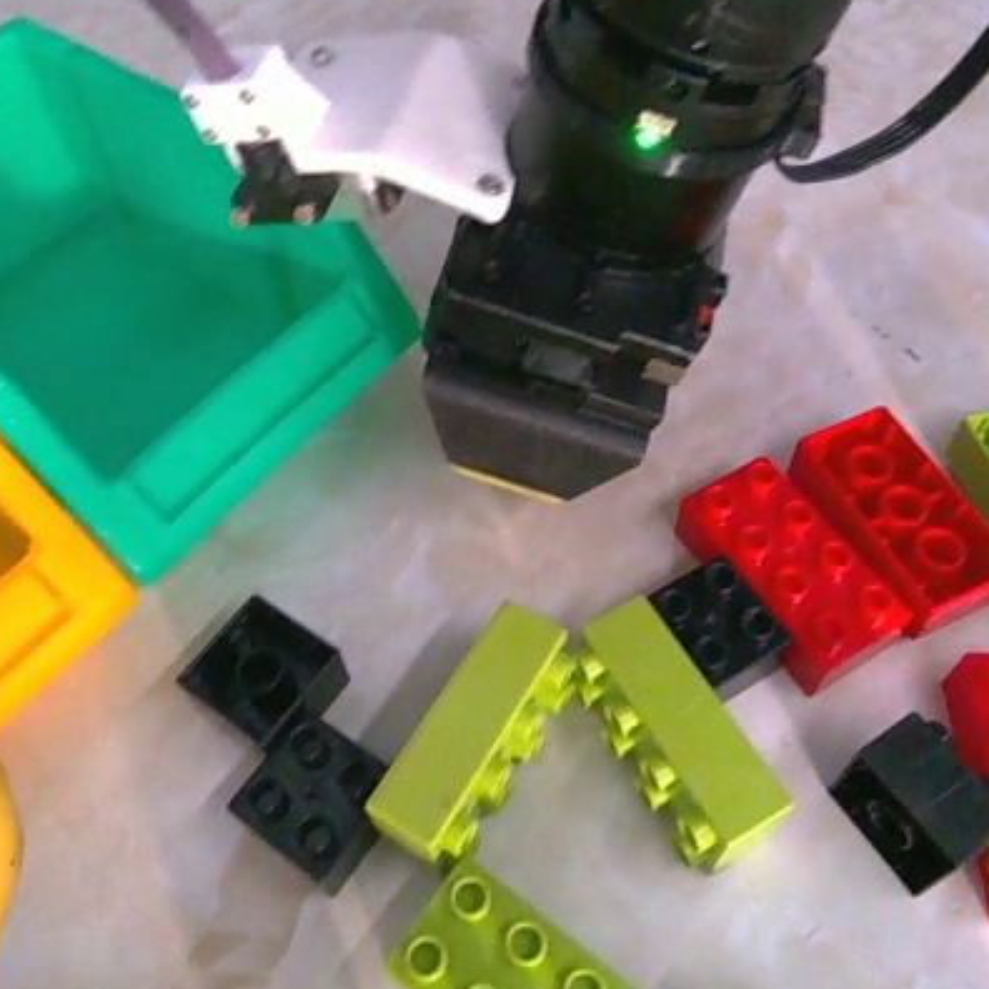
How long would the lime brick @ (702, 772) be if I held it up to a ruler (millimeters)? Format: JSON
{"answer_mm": 65}
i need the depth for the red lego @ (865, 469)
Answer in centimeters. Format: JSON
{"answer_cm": 29.7}
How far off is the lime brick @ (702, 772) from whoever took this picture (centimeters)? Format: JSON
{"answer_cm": 23.2}
